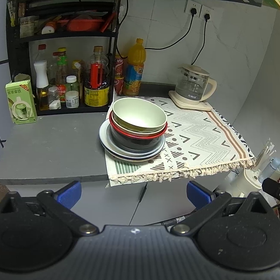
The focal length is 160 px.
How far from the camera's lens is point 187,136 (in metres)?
0.613

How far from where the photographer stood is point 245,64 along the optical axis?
2.902 feet

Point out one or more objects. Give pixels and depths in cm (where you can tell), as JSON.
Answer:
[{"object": "orange juice bottle", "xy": [135, 68], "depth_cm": 67.2}, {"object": "green carton", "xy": [21, 101], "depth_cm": 44.8}, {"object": "patterned cloth", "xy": [201, 137], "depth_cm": 62.3}, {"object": "glass kettle", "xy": [194, 86]}, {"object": "black rack", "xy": [68, 35], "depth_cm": 41.3}, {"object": "red-rimmed bowl", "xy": [137, 142], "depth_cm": 41.7}]

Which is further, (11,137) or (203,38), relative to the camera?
(203,38)

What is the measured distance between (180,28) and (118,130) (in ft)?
2.133

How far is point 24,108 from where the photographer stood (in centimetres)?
47.1

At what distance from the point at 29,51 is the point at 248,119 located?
1578 millimetres

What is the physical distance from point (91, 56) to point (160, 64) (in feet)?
1.323

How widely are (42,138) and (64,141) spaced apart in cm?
8.6

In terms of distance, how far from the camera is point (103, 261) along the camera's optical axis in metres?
0.041

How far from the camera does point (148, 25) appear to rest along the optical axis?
2.016 feet

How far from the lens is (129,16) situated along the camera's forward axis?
1.843 feet

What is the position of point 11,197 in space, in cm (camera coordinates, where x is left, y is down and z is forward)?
(7.8, 3.4, 6.9)

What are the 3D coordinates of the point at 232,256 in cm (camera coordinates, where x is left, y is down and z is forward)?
(-3.4, 4.1, 3.8)

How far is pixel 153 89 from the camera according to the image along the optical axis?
0.834m

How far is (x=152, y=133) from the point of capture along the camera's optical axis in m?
0.402

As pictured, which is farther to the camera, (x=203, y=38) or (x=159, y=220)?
(x=159, y=220)

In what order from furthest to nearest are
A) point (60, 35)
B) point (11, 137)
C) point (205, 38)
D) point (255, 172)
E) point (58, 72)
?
point (255, 172) → point (205, 38) → point (58, 72) → point (11, 137) → point (60, 35)
